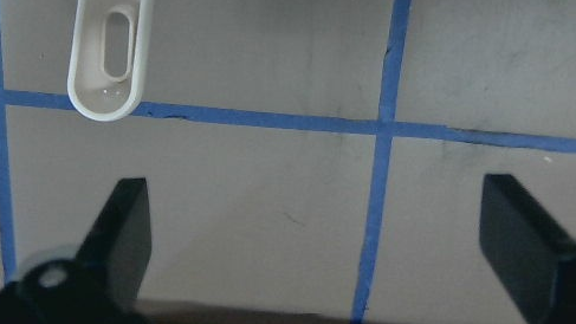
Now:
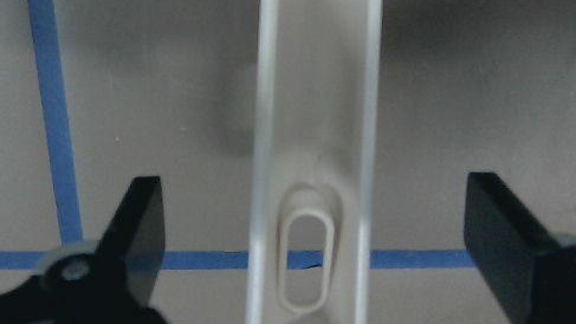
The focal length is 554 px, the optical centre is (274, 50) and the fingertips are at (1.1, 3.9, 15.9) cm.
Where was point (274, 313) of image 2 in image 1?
[94, 77]
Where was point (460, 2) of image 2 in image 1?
out of view
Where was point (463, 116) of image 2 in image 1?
[277, 8]
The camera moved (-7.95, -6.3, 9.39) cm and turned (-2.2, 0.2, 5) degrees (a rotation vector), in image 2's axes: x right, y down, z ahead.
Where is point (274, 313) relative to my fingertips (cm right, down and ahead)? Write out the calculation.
Same point in image 1: (94, 77)
Lens distortion: small
Without the rotation = (94, 77) rotated by (2.2, -0.2, -5) degrees = (94, 71)
Disparity in y = 71 − 313 = -242 px
Pixels from centre = 71 − 50 = 21 px
Depth = (focal length × move down − pixels from centre × move ahead) / disparity = (554 × (-6.3) − 21 × 9.39) / (-242) = (-3490.2 − 197.19) / (-242) = -3687.39 / (-242) = 15.2 cm
Right of the camera = (x − centre x) × depth / focal length = (274 − 274) × 15.2 / 554 = 0.0 cm
Down from the camera = (y − centre y) × depth / focal length = (313 − 50) × 15.2 / 554 = 7.2 cm
Offset = (right, down, depth) − fingertips = (0.0, 7.2, 15.2) − (1.1, 3.9, 15.9) = (-1.1, 3.3, -0.7) cm
Between the fingers? no
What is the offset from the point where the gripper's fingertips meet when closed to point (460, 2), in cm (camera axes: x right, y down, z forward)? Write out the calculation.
Same point in image 1: out of view, so can't triangulate
Depth ≈ 21.2 cm
Right of the camera = (x − centre x) × depth / focal length = (460 − 274) × 21.2 / 554 = 7.1 cm
Down from the camera = (y − centre y) × depth / focal length = (2 − 50) × 21.2 / 554 = -1.8 cm
Offset = (right, down, depth) − fingertips = (7.1, -1.8, 21.2) − (1.1, 3.9, 15.9) = (6.0, -5.7, 5.3) cm
Between the fingers? no
